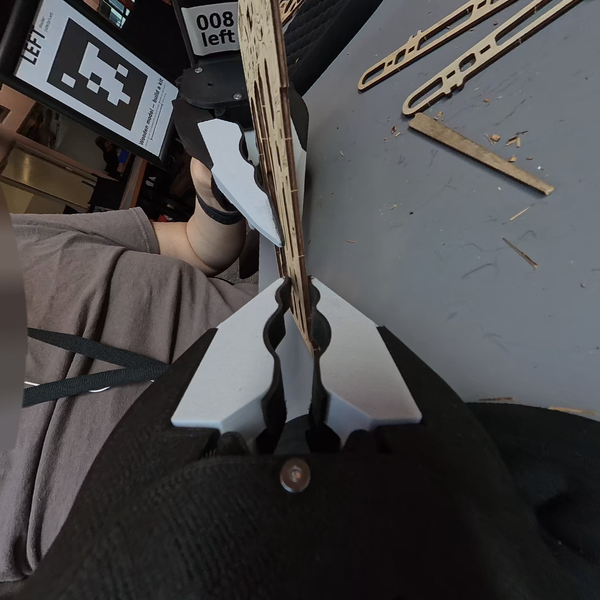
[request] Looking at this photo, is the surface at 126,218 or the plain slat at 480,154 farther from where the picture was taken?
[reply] The surface at 126,218
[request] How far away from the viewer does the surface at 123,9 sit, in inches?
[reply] About 194.9 inches
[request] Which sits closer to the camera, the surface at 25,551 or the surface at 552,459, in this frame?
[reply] The surface at 552,459
